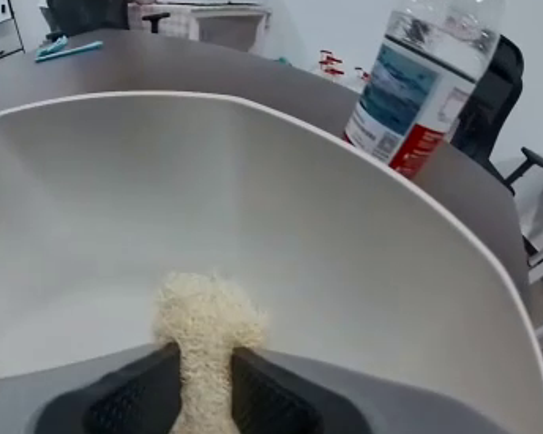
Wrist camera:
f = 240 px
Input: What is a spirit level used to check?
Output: It is used to check whether a surface is perfectly horizontal or vertical.
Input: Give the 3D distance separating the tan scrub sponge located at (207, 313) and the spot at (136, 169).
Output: About 7.8 cm.
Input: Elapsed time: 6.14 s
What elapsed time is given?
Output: 6.14 seconds
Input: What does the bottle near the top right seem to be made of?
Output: It seems to be made of clear plastic.
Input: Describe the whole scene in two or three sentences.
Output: A gripper with two black, textured fingers holds a fuzzy cream-coloured item in front of a large, pale curved surface. Behind it is a dark grey table with a labelled clear plastic bottle and some light-blue items on it. Black office chairs and white walls are visible in the background.
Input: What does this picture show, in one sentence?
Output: It shows a close-up view of a black two-fingered gripper grasping a shaggy, off-white object, with a grey table and office chairs beyond.
